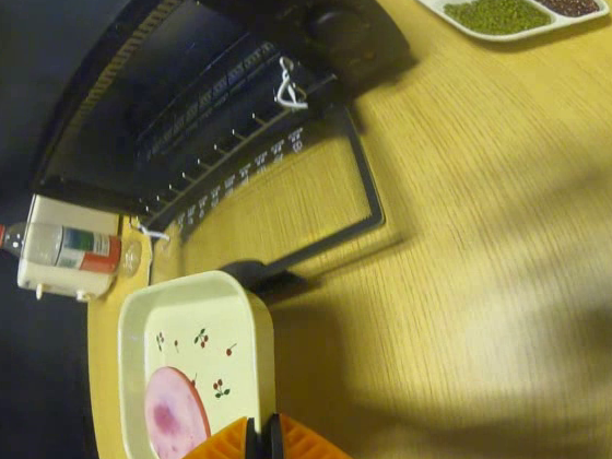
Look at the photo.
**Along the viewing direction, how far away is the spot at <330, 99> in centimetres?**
25.9cm

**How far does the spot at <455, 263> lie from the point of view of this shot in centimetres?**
19.5cm

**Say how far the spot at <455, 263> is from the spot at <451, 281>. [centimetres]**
1.2cm

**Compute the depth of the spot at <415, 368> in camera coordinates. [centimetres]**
18.9cm

